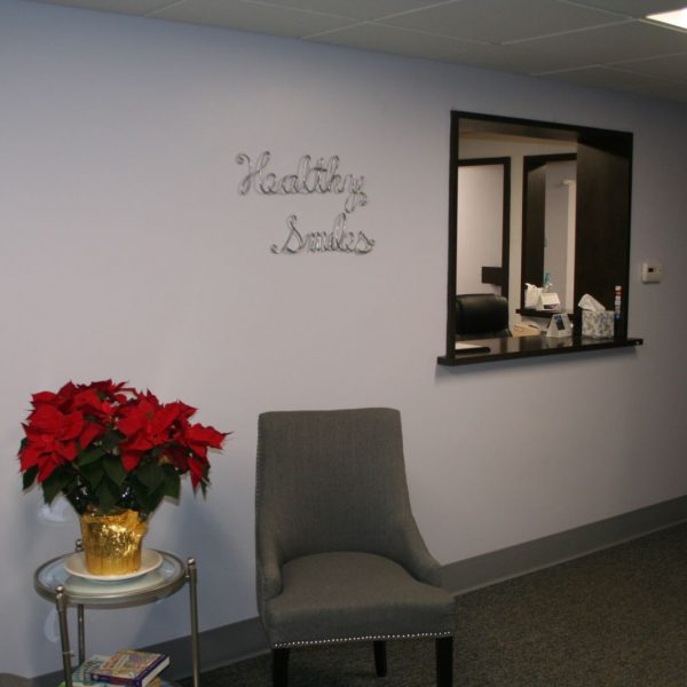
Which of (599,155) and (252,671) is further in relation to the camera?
(599,155)

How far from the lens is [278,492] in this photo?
3227mm

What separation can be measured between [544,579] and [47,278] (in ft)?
8.73

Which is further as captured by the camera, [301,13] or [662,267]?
[662,267]

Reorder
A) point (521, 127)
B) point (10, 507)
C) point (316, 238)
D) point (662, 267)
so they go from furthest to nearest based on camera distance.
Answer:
point (662, 267) > point (521, 127) > point (316, 238) > point (10, 507)

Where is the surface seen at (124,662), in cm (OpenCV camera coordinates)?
(-65, 94, 280)

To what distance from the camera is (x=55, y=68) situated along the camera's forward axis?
2.96 meters

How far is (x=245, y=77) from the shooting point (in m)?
3.39

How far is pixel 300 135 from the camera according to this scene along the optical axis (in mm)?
3555

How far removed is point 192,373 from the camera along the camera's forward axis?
336 centimetres

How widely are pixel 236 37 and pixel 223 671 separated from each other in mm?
2286

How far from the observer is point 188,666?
3.46m

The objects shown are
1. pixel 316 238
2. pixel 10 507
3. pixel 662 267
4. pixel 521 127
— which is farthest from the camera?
pixel 662 267

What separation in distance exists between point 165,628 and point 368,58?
2.28 metres

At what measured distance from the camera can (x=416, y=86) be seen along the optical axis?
3.88 m

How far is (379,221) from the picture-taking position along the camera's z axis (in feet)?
12.6

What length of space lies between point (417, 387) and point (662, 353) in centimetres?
181

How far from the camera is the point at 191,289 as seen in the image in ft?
10.9

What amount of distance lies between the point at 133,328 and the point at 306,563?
979mm

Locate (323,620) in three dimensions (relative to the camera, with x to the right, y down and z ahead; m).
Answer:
(-0.06, 0.81, 2.77)

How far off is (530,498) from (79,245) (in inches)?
99.1

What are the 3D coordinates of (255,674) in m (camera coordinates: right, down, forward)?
(-0.32, 1.20, 3.45)

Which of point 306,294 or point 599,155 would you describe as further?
point 599,155
